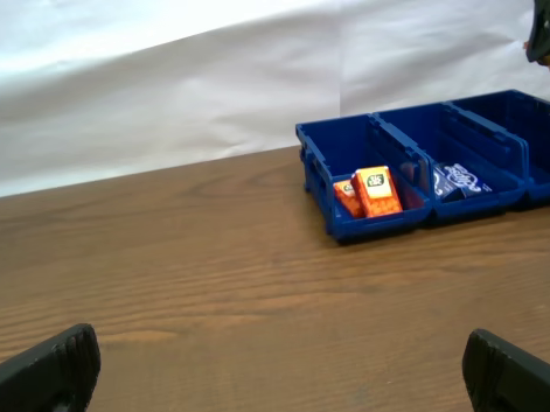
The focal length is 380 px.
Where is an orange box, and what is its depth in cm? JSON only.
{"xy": [373, 184], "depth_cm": 39.5}
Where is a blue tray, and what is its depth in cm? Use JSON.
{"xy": [534, 132], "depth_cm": 46.4}
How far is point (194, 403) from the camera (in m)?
0.264
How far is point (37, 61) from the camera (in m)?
0.508
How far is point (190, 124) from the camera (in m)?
0.584
